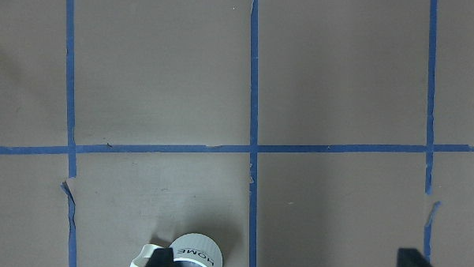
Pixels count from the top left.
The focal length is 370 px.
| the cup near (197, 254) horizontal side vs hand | left |
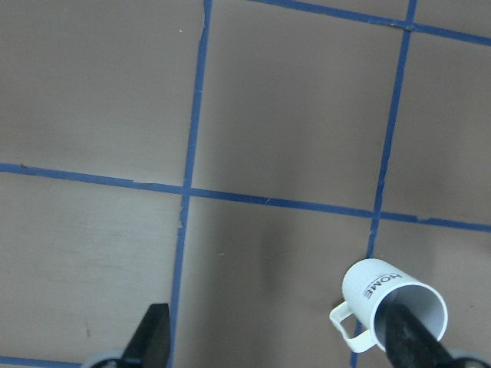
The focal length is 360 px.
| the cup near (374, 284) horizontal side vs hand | right |
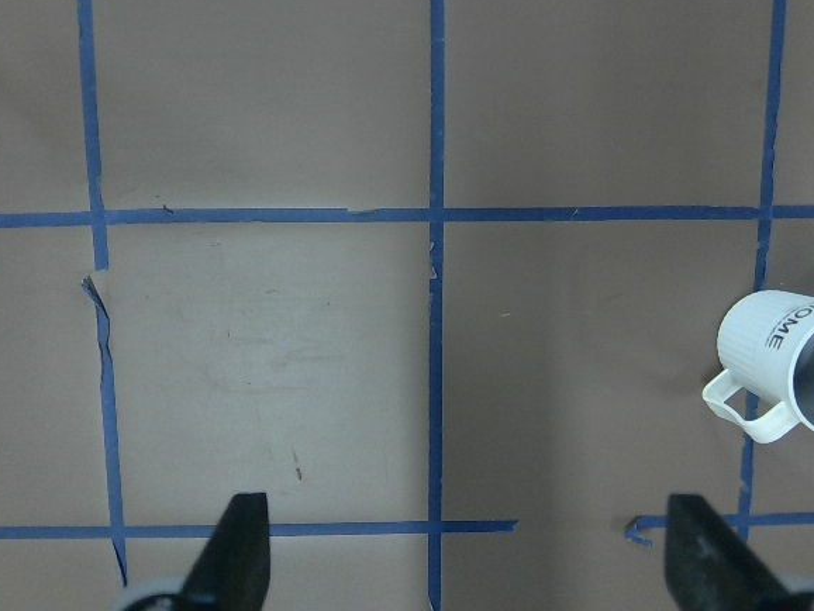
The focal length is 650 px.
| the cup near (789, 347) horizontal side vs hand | right |
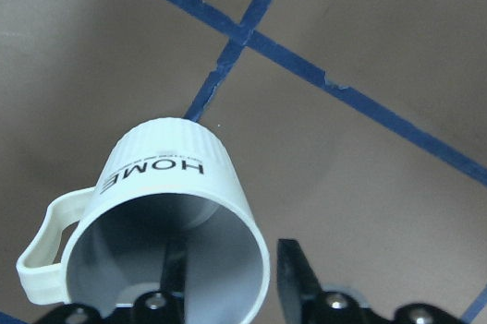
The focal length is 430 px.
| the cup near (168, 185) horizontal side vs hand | left |
